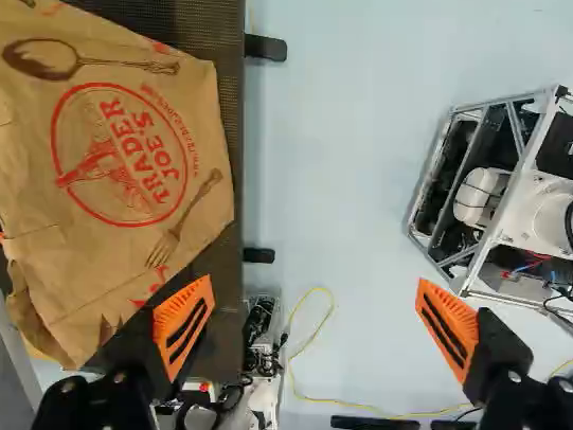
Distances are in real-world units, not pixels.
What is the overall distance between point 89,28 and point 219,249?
410 millimetres

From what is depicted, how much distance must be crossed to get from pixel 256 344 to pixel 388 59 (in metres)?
1.217

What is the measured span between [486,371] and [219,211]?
0.453 metres

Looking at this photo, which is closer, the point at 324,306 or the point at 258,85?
the point at 258,85

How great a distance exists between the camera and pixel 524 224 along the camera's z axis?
0.557m

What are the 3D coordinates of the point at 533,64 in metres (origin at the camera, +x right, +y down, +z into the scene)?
(0.987, -0.610, 0.920)

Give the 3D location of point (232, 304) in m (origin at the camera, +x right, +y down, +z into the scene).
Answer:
(-0.132, 0.221, 0.630)

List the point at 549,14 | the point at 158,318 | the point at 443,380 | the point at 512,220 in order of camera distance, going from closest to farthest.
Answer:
the point at 158,318 → the point at 512,220 → the point at 549,14 → the point at 443,380

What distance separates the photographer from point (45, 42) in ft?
0.893

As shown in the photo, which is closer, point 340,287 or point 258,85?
point 258,85

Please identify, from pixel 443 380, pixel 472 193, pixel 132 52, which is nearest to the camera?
pixel 132 52

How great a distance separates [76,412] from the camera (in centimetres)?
9.8

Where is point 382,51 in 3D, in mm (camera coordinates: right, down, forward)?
(378, -641, 985)

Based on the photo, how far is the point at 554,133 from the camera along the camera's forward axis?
530mm

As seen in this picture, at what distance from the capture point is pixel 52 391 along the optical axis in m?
0.103

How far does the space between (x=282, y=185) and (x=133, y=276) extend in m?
0.881

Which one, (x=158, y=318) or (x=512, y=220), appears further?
(x=512, y=220)

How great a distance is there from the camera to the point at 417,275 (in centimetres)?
122.1

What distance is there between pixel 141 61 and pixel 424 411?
7.039ft

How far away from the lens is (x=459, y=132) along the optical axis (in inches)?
36.88

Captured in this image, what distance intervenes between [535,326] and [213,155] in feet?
6.090

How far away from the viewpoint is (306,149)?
1.121 meters

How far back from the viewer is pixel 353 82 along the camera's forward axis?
102.8cm
